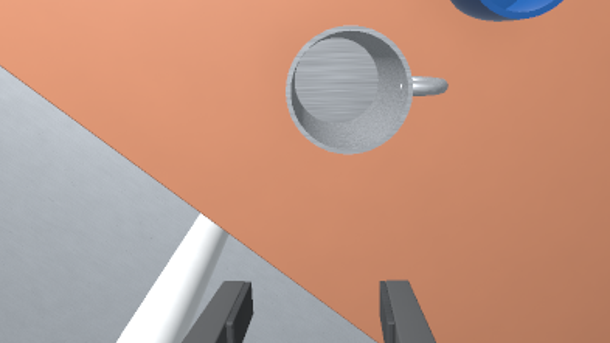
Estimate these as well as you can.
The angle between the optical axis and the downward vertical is 19°.
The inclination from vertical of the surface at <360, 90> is 90°.
